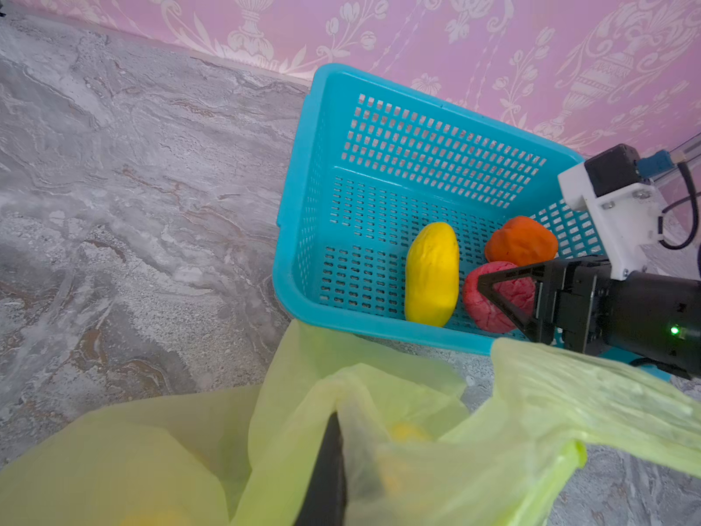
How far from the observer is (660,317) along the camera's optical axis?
0.196 metres

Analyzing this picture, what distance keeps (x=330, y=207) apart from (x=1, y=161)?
31.3 cm

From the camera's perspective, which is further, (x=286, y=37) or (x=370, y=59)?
(x=370, y=59)

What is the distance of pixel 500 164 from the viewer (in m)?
0.377

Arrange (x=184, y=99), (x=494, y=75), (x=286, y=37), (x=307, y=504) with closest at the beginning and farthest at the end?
(x=307, y=504), (x=184, y=99), (x=286, y=37), (x=494, y=75)

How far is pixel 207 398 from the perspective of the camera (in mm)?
239

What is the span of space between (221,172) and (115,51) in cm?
21.2

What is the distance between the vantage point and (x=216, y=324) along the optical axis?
0.872 feet

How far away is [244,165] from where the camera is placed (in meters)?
0.346

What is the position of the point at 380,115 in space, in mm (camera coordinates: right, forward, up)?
(34, 338, 160)

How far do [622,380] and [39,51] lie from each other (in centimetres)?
57.1

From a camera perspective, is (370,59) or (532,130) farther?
(532,130)

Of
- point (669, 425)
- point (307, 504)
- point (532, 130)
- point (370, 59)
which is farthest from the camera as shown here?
point (532, 130)

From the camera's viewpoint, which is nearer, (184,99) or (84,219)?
(84,219)

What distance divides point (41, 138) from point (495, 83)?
1.998 ft

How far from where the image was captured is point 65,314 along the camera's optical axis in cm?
23.5

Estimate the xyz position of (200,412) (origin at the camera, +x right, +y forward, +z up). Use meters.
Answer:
(-0.119, 0.233, -0.110)

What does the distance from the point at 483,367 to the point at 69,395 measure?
0.370 metres

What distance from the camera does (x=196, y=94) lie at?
0.370 metres

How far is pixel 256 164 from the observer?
352 mm

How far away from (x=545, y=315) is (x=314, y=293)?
204 mm

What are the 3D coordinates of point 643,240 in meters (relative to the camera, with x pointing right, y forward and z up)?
(0.217, 0.221, 0.016)

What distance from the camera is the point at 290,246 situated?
0.661ft
